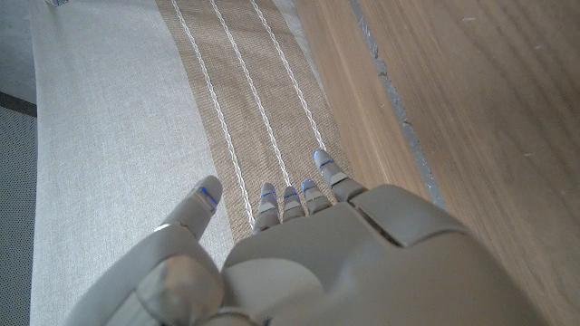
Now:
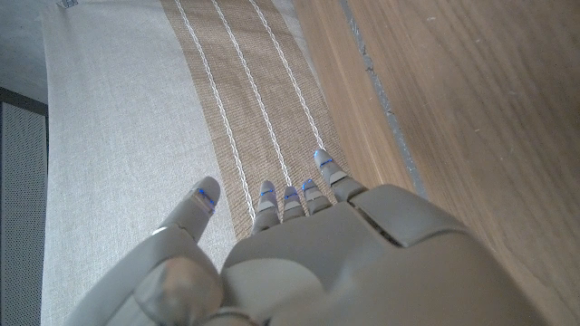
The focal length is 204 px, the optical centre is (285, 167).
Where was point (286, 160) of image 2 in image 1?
[287, 166]
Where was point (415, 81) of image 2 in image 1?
[441, 91]
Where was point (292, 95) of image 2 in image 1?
[293, 98]
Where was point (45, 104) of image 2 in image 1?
[35, 106]
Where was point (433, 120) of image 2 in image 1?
[464, 137]
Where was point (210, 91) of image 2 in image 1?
[207, 93]
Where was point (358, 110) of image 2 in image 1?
[367, 116]
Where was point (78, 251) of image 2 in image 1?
[68, 263]
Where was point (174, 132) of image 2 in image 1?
[170, 137]
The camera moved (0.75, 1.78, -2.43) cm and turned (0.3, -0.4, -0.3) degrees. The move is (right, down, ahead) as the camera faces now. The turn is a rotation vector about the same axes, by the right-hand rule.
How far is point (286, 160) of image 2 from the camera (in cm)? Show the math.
Match in image 1: (287, 166)
Lens distortion: small
Without the rotation = (287, 166) rotated by (-0.3, 0.4, 0.3) degrees = (288, 167)
Disparity in y = 167 - 160 = 7 px, too small to triangulate
Depth ≈ 51.7 cm
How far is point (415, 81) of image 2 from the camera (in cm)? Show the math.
Match in image 1: (441, 91)
Lens distortion: small, but non-square pixels can throw off triangulation
Depth ≈ 18.6 cm
